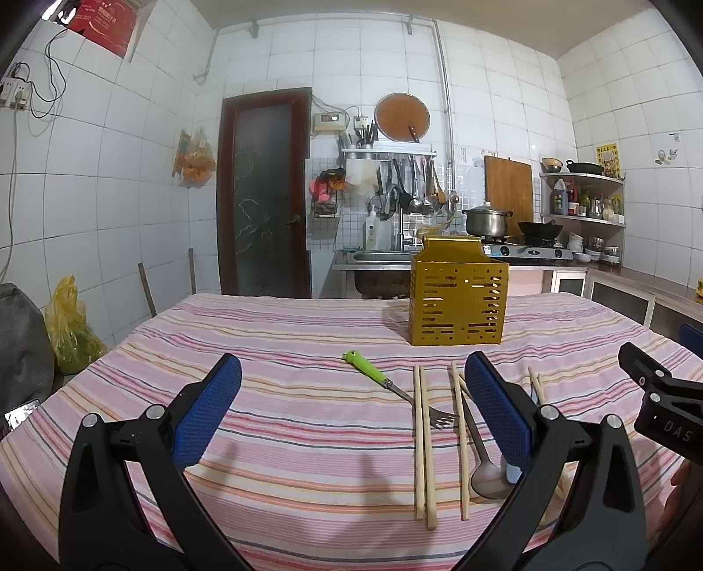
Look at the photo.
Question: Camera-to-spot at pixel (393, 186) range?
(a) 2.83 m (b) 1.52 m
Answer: b

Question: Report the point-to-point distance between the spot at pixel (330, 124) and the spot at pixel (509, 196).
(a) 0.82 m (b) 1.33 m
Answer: b

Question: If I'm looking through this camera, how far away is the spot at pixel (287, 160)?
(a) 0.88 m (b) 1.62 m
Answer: b

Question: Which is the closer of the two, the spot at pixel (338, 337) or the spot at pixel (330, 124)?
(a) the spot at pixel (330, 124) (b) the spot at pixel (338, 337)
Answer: b

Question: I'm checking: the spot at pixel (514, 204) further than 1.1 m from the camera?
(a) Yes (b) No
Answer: a

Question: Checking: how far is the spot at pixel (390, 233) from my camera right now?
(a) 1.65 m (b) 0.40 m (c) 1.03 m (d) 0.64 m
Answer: a

